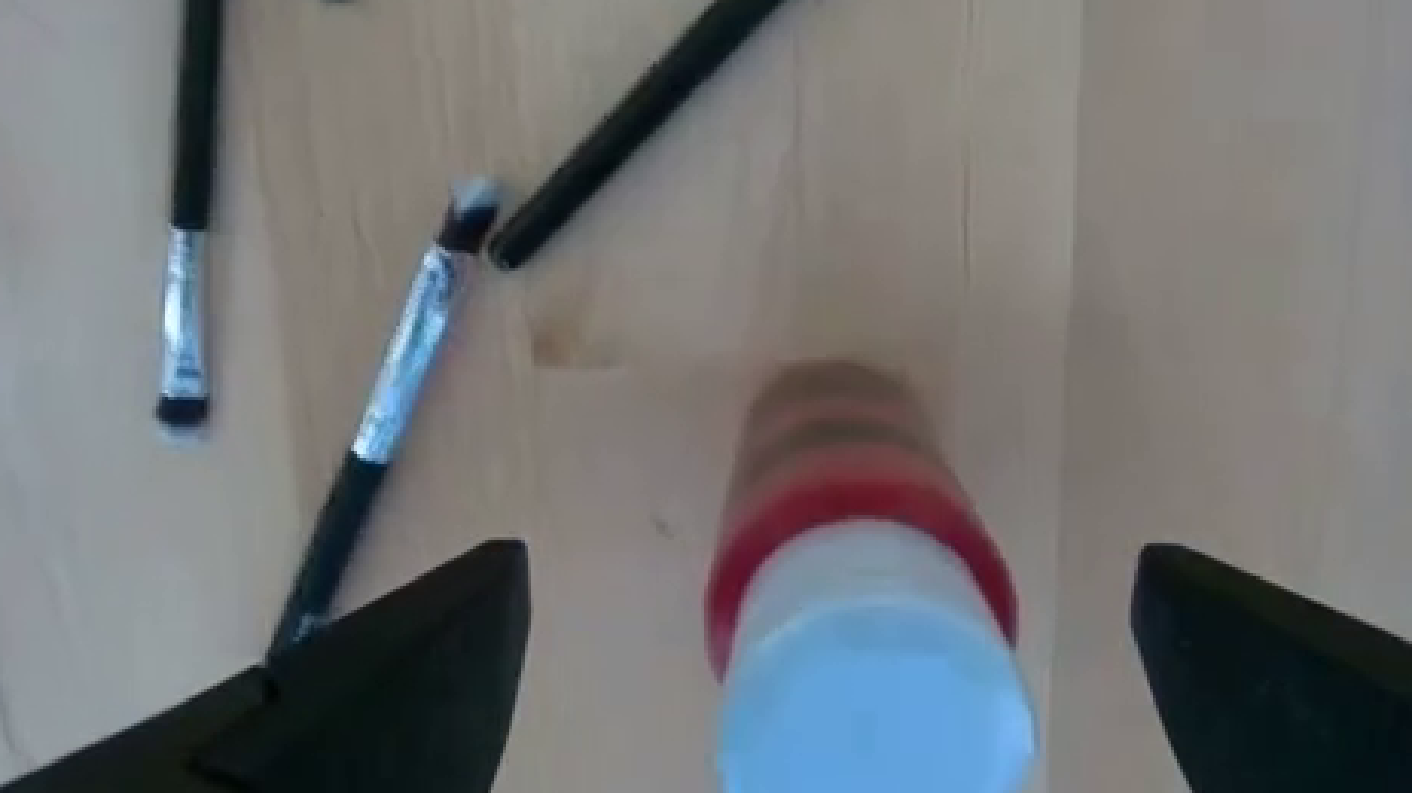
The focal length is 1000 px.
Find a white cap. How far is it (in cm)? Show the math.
Position in the image: (879, 742)
Opposite edges: (725, 693), (1029, 714)
Size in the image = sqrt((1029 - 725)^2 + (714 - 693)^2) = 305 px
Real size: about 2.5 cm
Depth = focal length * real size / size in the image = 1000 * 2.5 / 305 = 8.2 cm
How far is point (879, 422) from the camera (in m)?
0.14
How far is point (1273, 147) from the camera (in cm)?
16.3
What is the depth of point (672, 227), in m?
0.17
